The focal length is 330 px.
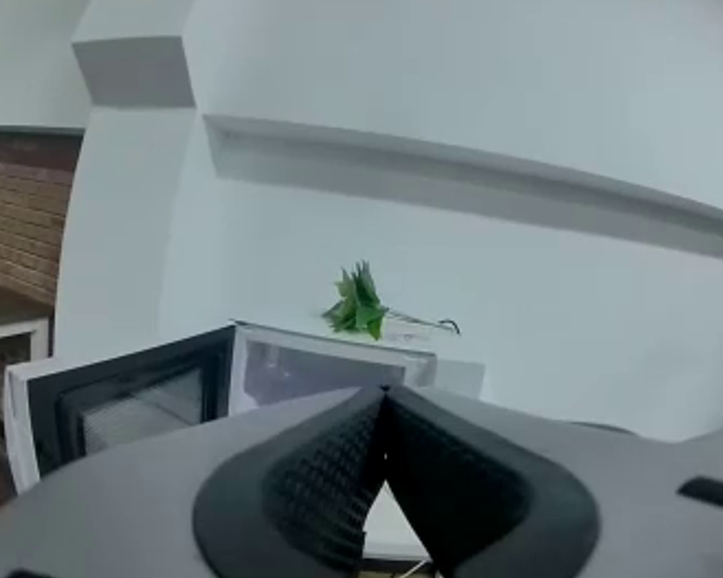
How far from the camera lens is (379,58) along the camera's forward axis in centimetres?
76.1

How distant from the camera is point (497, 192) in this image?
37.05 inches

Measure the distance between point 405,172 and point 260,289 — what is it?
1.871 ft

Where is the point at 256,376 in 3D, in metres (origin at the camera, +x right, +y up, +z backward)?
(-0.235, -0.200, -0.736)

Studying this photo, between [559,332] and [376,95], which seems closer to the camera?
[376,95]

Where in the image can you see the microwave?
[321,370]

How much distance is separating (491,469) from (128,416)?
437mm

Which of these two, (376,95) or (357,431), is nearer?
(357,431)

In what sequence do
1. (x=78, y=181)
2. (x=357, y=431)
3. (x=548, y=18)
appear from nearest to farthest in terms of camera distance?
(x=357, y=431) < (x=548, y=18) < (x=78, y=181)

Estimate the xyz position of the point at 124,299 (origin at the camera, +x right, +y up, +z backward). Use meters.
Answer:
(-0.657, -0.050, -0.831)

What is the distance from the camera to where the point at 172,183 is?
792mm

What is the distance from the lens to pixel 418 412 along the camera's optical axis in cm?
9.7

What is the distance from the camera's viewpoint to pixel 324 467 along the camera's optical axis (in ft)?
0.280

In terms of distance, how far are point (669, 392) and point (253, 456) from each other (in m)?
1.539

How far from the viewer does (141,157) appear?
2.592 feet

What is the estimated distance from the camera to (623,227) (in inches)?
36.54

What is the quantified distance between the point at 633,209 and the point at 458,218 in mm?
658

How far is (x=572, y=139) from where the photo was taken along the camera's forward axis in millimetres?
759
